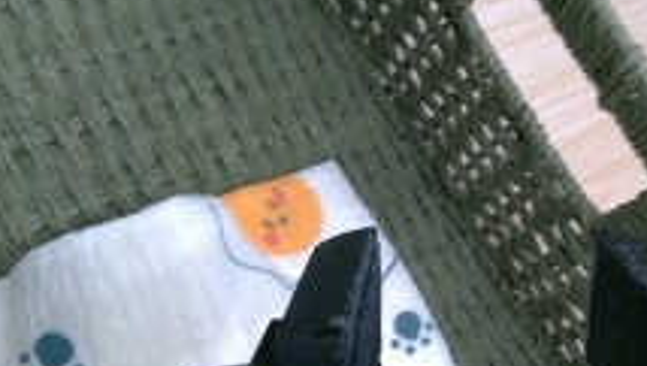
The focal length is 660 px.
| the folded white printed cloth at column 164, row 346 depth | 7.8 in. |
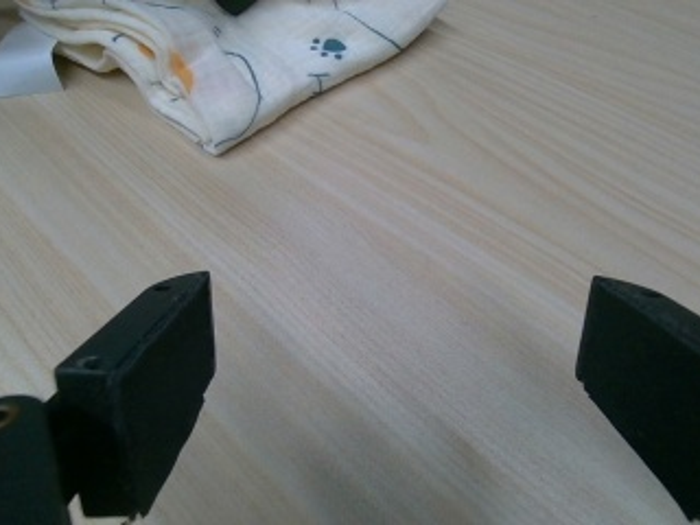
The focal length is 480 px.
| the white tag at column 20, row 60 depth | 7.5 in. |
